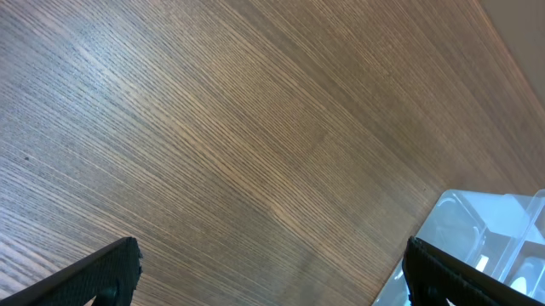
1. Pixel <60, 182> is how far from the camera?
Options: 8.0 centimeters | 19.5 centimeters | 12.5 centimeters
19.5 centimeters
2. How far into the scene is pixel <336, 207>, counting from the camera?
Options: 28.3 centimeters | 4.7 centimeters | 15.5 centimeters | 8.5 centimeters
28.3 centimeters
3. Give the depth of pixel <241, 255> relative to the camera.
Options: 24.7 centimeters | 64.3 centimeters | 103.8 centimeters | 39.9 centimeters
24.7 centimeters
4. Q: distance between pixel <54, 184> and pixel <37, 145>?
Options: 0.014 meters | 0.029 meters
0.029 meters
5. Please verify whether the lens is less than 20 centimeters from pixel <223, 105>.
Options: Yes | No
No
